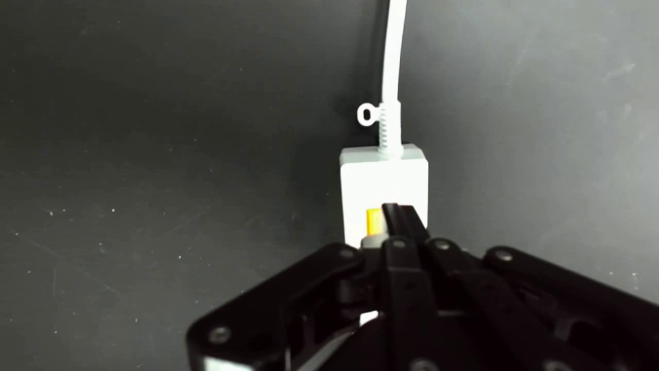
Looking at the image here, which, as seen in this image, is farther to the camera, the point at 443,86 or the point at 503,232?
the point at 503,232

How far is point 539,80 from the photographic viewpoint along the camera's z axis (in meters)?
0.231

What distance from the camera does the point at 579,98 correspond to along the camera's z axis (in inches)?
9.22

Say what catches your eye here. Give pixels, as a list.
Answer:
- switch [374,221]

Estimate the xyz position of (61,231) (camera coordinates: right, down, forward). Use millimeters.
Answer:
(-198, 32, 276)

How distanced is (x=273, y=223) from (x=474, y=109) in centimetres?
15.5

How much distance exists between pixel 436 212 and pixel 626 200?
0.127 metres

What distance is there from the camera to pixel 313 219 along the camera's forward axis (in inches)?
10.53

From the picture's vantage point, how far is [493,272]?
0.107 metres

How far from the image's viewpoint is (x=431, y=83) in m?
0.233

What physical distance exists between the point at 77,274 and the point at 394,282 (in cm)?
28.7

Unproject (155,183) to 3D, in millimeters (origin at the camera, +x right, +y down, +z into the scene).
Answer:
(-122, -3, 261)

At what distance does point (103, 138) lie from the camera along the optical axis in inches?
9.89

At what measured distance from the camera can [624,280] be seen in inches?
11.00

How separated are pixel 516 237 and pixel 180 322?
265mm

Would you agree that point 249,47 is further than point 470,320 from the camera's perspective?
Yes

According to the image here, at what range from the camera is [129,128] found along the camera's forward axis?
24.8 cm

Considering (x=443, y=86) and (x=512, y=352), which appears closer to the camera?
(x=512, y=352)
